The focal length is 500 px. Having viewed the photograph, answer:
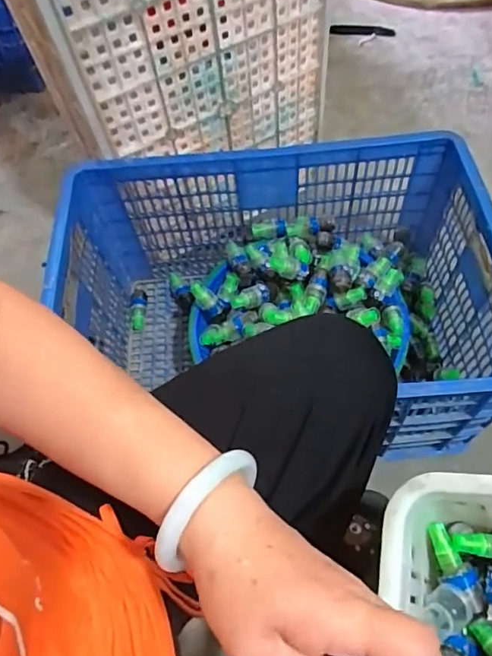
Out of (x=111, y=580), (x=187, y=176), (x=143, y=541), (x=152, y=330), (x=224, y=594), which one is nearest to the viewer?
(x=224, y=594)

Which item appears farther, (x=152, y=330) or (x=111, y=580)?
(x=152, y=330)

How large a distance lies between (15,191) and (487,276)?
1055 mm

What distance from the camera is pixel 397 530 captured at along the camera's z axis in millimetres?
373

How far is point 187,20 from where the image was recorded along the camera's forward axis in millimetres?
662

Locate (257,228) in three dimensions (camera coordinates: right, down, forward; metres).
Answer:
(0.022, -0.177, 0.884)

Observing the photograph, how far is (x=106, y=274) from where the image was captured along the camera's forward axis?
2.890 feet

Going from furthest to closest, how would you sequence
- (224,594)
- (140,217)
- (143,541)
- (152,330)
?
(152,330)
(140,217)
(143,541)
(224,594)

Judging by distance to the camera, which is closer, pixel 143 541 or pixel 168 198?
pixel 143 541

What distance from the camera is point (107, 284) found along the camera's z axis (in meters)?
0.890

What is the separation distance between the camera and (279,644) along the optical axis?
0.212m

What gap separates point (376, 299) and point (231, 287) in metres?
0.247

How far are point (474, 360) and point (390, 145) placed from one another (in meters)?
0.356

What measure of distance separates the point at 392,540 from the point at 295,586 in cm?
18.7

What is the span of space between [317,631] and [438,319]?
75.6cm

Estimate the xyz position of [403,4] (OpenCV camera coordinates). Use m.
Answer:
(0.452, -0.925, 1.392)

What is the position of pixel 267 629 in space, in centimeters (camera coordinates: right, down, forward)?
(1.0, 12.8, 21.2)

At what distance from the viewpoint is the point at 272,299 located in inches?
31.88

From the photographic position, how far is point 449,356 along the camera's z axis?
33.33 inches

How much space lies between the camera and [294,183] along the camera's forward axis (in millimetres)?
816

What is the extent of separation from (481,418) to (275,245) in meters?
0.427

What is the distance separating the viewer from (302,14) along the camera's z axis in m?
0.766
